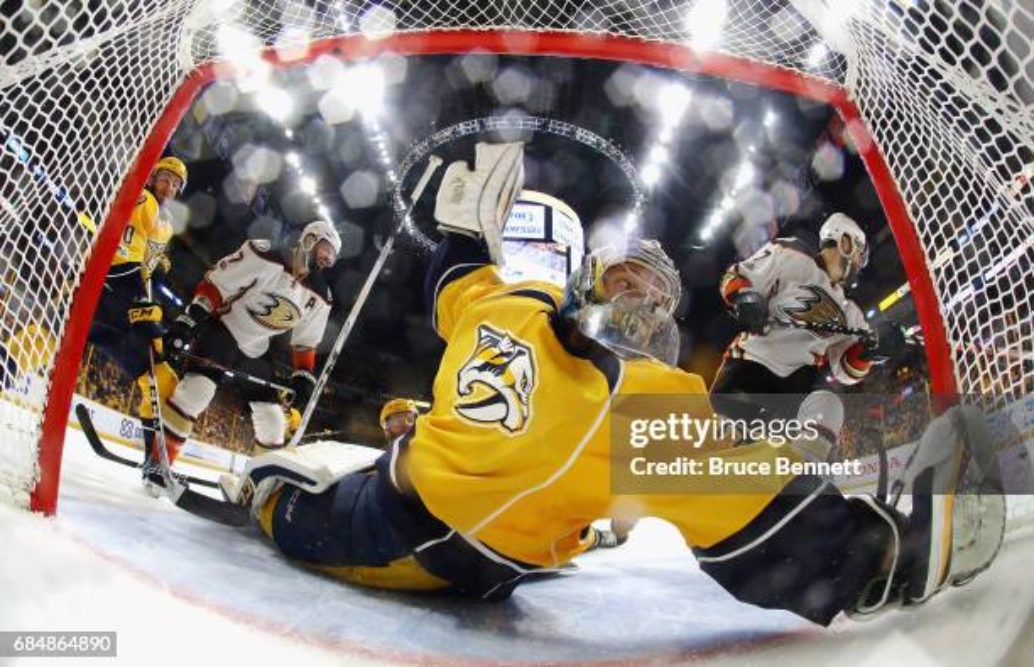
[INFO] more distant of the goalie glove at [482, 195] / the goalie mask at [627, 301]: the goalie glove
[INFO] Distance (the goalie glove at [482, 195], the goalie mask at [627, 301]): 2 feet
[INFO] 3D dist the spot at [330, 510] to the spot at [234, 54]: 5 feet
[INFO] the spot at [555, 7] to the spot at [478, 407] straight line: 6 feet
